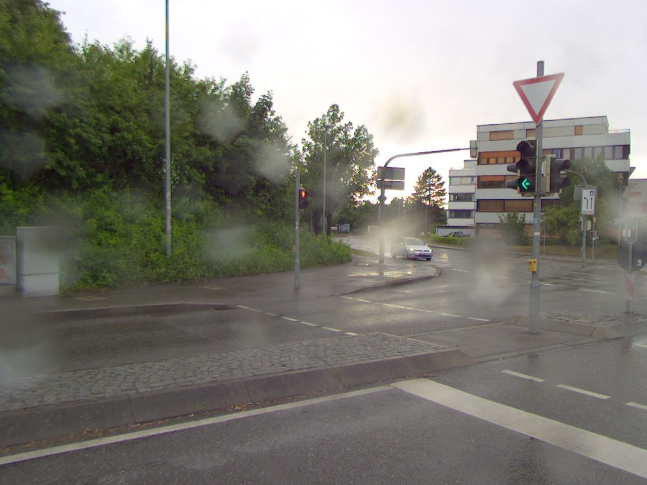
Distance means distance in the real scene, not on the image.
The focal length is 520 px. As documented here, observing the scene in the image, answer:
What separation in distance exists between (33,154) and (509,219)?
5869 centimetres

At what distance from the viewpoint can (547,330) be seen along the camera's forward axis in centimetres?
830

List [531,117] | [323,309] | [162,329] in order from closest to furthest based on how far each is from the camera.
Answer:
[531,117] → [323,309] → [162,329]

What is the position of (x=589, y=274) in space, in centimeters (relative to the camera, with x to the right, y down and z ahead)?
(535, 63, 1037)

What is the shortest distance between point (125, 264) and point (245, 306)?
4539 mm

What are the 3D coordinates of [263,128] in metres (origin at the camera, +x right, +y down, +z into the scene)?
(-2.71, -4.99, 23.79)

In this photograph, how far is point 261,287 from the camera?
46.5 feet

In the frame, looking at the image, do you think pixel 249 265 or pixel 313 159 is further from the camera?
pixel 313 159

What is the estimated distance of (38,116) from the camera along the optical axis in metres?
14.4

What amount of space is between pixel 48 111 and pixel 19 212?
8.91ft

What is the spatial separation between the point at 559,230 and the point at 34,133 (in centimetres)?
5787

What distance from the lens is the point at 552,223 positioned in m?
58.4

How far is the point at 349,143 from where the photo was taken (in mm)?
48030

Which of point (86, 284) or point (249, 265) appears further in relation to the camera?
point (249, 265)

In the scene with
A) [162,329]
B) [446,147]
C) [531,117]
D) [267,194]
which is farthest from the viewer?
[446,147]

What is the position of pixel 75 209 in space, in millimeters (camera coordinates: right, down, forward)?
(-6488, -851, 13938)

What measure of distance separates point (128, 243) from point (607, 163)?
65179mm

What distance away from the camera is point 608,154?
6433 centimetres

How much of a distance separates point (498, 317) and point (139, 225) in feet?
36.2

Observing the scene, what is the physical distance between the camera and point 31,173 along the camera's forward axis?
1597 centimetres

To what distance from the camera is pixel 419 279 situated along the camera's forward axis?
59.7 ft

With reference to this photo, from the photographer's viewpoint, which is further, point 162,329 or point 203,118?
point 203,118

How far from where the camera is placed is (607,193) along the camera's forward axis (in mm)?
57715
